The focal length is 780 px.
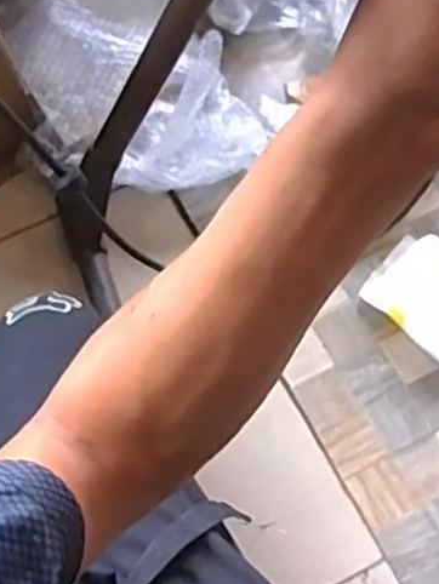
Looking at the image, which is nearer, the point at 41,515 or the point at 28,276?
the point at 41,515

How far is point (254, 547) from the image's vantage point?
89.4 cm

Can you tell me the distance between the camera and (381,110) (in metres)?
0.272

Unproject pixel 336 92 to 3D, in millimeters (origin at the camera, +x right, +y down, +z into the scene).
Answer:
(41, -70, 278)

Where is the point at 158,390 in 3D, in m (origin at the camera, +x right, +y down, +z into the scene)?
(-0.029, 0.047, 0.364)

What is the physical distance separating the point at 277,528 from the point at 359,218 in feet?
2.215

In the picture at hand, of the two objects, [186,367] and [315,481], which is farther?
[315,481]

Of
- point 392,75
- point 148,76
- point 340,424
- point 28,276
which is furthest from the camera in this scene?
point 28,276

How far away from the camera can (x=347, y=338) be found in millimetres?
1010

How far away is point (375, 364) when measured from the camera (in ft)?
3.266

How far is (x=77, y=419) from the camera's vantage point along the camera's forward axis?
37.7 centimetres

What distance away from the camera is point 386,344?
39.51 inches

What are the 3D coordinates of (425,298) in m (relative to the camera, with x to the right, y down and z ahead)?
(0.261, 0.009, 0.989)

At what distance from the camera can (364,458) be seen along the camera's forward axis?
3.105ft

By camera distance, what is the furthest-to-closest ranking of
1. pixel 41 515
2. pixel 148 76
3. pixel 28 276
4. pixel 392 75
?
pixel 28 276
pixel 148 76
pixel 41 515
pixel 392 75

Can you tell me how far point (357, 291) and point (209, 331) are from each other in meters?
0.715

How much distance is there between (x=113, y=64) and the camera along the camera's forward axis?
1.059 metres

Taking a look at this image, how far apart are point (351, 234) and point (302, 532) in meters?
0.671

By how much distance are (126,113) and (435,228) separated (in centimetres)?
45.5

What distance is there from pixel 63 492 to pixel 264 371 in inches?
4.28

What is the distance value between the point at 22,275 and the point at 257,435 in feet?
1.309

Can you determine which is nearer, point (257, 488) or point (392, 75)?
point (392, 75)

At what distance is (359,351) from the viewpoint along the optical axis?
1.001 m
